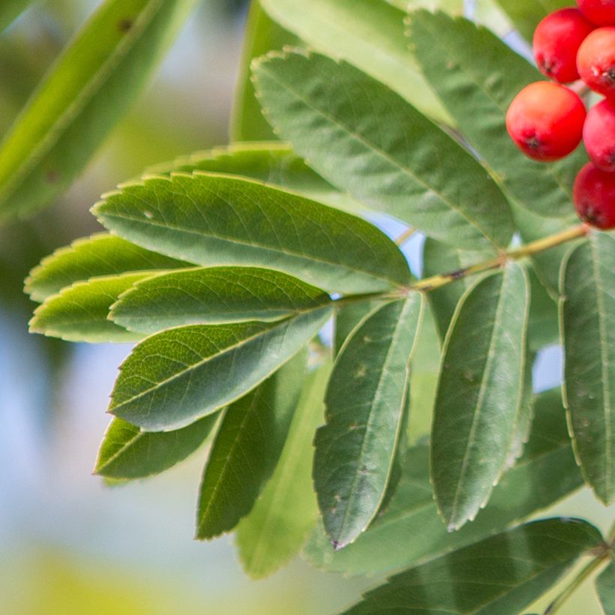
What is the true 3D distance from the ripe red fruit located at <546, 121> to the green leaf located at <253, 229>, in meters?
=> 0.036 metres
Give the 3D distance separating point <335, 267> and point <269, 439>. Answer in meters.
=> 0.022 metres
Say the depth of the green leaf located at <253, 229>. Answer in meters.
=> 0.149 metres
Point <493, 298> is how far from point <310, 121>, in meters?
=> 0.031 metres
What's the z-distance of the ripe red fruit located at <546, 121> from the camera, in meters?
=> 0.145 metres
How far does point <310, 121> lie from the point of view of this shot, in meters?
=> 0.154 metres
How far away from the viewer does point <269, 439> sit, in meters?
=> 0.149 metres
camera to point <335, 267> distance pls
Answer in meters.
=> 0.152 metres
